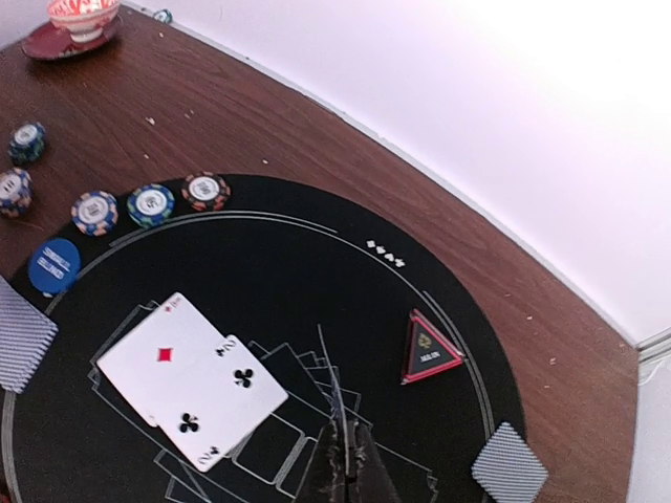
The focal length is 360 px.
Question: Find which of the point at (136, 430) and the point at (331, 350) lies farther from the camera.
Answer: The more distant is the point at (331, 350).

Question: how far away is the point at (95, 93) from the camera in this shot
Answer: It's 0.326m away.

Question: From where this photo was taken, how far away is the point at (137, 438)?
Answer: Around 0.189m.

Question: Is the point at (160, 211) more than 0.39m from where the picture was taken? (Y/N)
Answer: N

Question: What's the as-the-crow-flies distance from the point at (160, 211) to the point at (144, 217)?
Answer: 0.016m

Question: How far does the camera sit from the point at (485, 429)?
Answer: Roughly 0.276m from the viewpoint.

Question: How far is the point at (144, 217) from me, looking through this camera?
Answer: The point at (144, 217) sits about 0.263m away.

